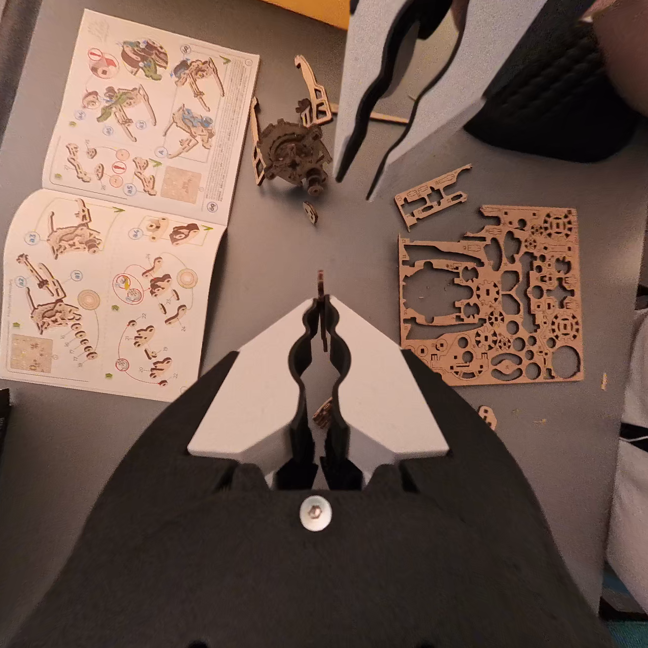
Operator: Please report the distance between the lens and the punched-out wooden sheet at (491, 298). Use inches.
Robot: Somewhere near 10 in.
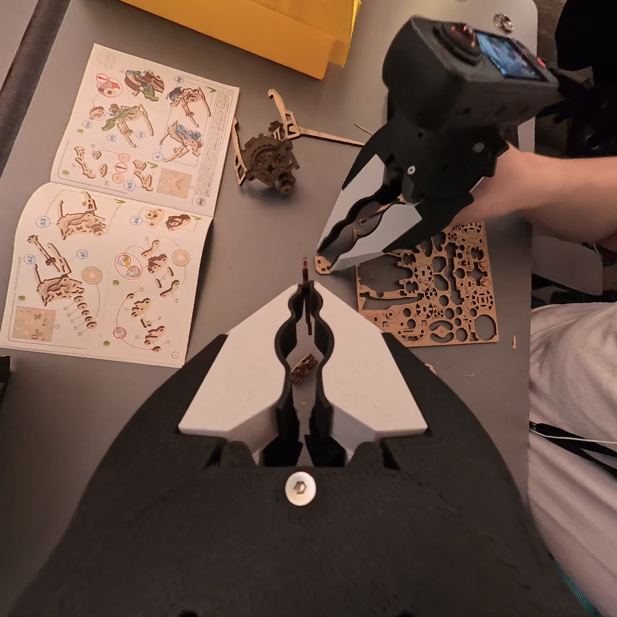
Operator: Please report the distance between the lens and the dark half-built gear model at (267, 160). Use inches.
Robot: Somewhere near 9 in.
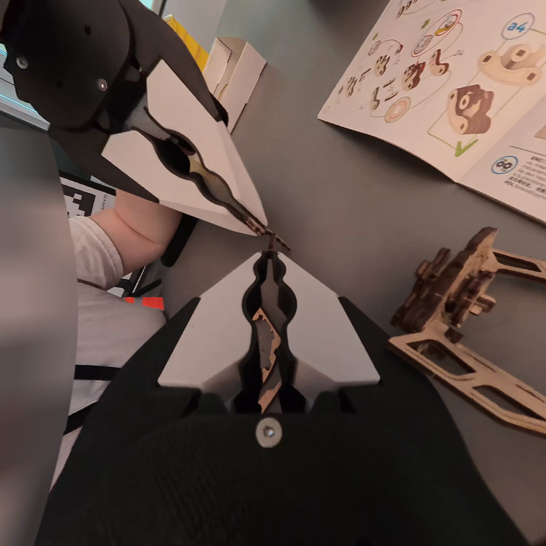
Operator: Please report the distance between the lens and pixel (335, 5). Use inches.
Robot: Somewhere near 9 in.
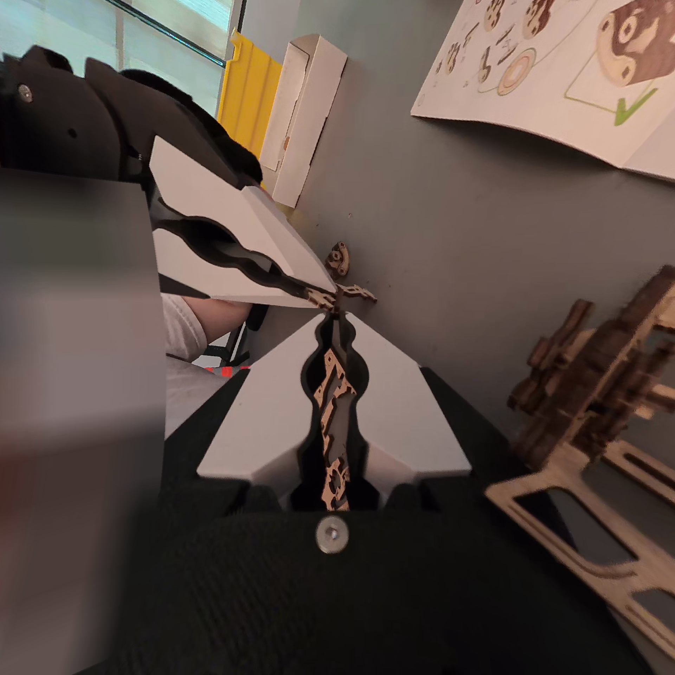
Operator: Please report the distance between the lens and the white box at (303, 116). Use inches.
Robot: Somewhere near 13 in.
